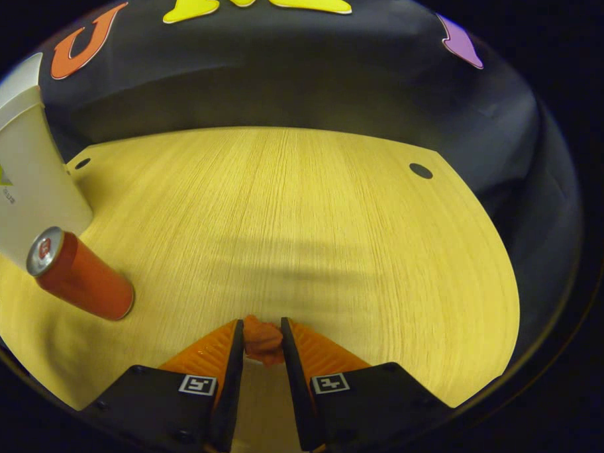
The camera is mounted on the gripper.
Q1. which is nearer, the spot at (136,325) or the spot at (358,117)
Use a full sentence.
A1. Of the spot at (136,325) and the spot at (358,117), the camera is closer to the spot at (136,325).

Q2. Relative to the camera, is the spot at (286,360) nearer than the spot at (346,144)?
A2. yes

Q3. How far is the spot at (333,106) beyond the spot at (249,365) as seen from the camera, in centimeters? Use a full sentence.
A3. The extra depth of the spot at (333,106) over the spot at (249,365) is 25.6 cm.

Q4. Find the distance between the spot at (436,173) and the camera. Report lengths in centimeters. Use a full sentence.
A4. By my estimate, the spot at (436,173) is 39.4 cm from the camera.

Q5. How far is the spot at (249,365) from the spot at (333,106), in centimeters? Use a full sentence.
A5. A string stretched from the spot at (249,365) to the spot at (333,106) would measure 51.1 cm.

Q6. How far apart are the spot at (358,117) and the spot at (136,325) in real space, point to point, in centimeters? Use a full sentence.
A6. The distance separating the spot at (358,117) and the spot at (136,325) is roughly 56.7 cm.

